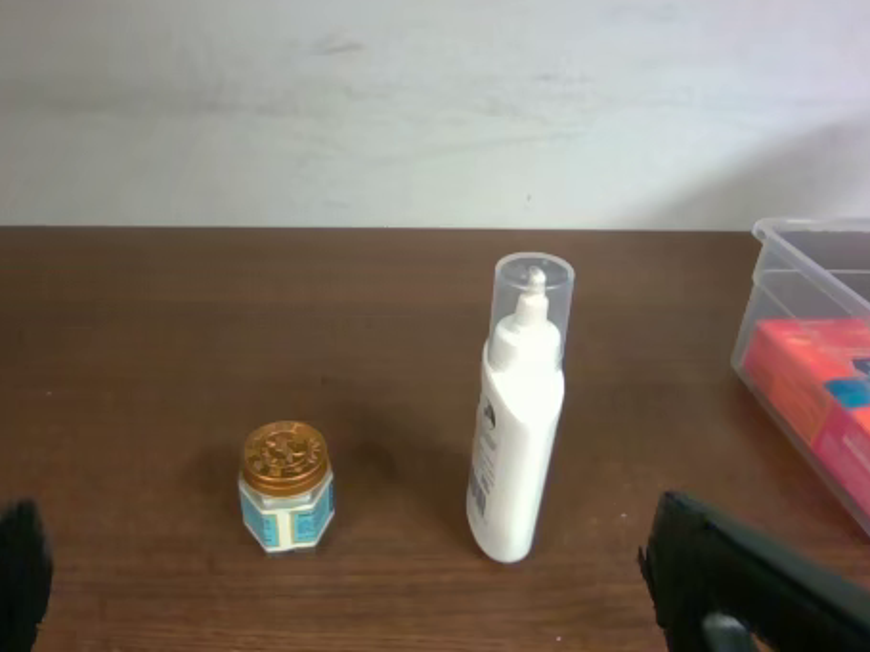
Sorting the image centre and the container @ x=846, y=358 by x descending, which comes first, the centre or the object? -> The object
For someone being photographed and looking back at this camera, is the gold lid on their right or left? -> Right
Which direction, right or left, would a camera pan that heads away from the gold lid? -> Right
